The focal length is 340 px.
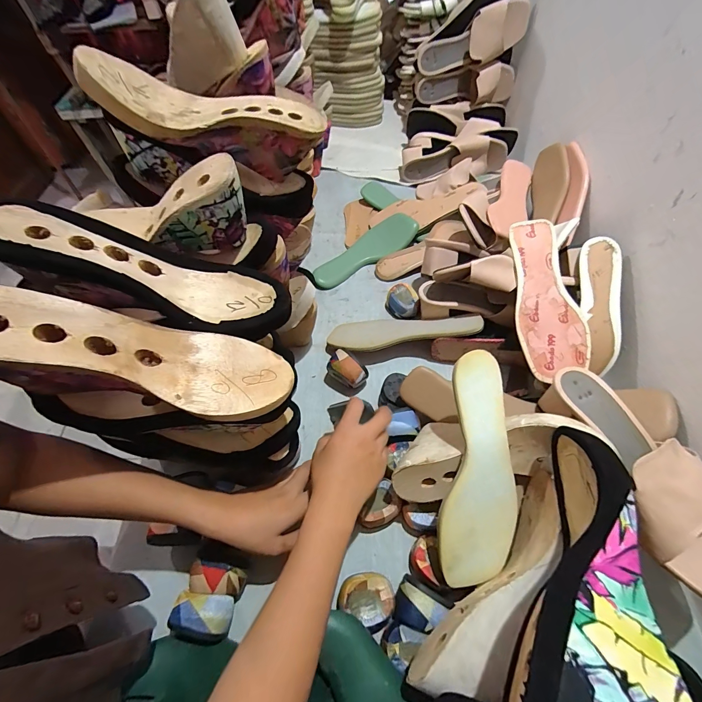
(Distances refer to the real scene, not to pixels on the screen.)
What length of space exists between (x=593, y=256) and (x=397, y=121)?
0.704 meters

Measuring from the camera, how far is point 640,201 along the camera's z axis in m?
0.458

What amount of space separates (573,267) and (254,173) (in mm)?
459

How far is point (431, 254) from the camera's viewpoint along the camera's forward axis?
55.6cm

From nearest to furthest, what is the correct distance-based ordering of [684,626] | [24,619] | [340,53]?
[24,619]
[684,626]
[340,53]

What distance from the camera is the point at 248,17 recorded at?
55.6 centimetres

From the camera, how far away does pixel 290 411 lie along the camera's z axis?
0.383m

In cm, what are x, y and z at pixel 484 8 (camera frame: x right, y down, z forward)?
(26.9, -69.2, 69.0)

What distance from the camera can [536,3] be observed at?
71.4cm

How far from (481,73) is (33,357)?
961mm

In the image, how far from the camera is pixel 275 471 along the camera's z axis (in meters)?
0.455

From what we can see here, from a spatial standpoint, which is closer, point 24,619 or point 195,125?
point 24,619

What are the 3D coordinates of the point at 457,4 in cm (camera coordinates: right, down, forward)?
(23.3, -75.6, 74.6)

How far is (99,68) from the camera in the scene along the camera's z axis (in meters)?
0.339

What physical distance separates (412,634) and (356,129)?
1056mm

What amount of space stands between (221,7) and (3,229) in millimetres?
330

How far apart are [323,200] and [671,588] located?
85.9cm

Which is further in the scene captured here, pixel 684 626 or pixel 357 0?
pixel 357 0

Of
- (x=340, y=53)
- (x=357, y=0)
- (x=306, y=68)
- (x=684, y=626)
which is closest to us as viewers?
(x=684, y=626)

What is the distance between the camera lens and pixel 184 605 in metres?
0.362

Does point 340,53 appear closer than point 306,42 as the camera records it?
No

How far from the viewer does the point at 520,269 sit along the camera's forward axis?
0.476m

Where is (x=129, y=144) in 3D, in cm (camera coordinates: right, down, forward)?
(-25.6, -23.8, 39.6)
